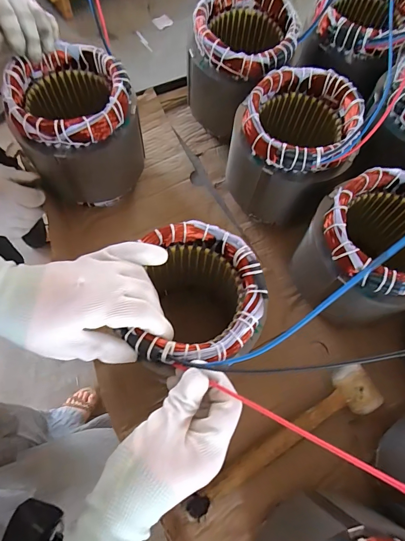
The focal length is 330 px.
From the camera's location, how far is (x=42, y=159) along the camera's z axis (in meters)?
0.413

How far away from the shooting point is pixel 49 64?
415mm

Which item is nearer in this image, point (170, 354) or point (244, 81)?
point (170, 354)

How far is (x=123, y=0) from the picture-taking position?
165.7 cm

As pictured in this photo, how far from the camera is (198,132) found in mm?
566

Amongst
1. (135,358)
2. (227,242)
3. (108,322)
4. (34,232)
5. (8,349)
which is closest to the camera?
(108,322)

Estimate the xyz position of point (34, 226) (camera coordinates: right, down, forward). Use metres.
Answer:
(-0.234, -0.060, 0.458)

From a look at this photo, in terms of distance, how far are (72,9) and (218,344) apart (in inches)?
78.15

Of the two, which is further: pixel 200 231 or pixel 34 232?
pixel 34 232

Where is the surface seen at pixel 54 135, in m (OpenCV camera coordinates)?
(-0.167, -0.153, 0.374)

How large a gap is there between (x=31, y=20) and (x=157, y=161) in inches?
9.16

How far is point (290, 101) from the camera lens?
1.443 ft

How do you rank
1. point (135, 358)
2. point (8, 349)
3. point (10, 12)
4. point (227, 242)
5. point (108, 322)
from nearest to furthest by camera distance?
point (108, 322) → point (135, 358) → point (227, 242) → point (10, 12) → point (8, 349)

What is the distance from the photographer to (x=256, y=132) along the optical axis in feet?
1.277

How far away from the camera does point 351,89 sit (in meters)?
0.393

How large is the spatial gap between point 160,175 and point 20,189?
20.9 cm

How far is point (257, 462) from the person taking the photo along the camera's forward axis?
376 mm

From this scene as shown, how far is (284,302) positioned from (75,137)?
34.0 centimetres

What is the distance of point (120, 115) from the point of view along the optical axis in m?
0.394

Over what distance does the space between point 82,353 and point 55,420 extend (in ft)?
3.254

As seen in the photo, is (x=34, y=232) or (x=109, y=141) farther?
(x=34, y=232)

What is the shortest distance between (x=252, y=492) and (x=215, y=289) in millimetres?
246

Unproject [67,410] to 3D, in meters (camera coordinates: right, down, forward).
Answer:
(-0.452, 0.469, 1.108)
